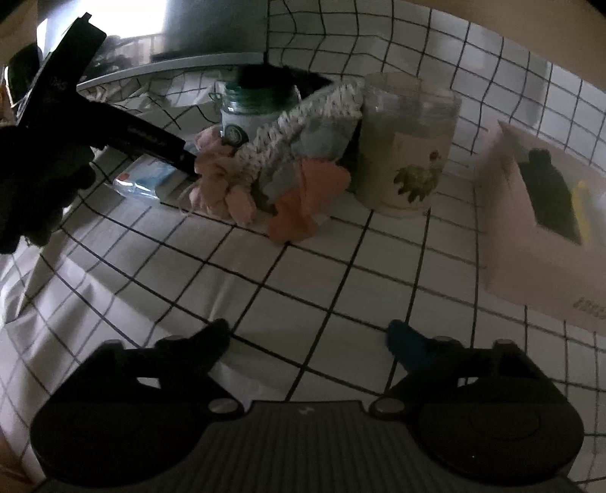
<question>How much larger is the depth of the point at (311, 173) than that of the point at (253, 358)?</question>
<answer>Depth difference is 0.025m.</answer>
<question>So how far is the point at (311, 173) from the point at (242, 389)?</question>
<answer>0.136m</answer>
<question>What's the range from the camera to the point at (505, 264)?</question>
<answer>0.156m or so.</answer>
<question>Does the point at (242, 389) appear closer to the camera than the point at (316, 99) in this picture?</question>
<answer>Yes</answer>
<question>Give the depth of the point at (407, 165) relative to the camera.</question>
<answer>About 0.185m.</answer>
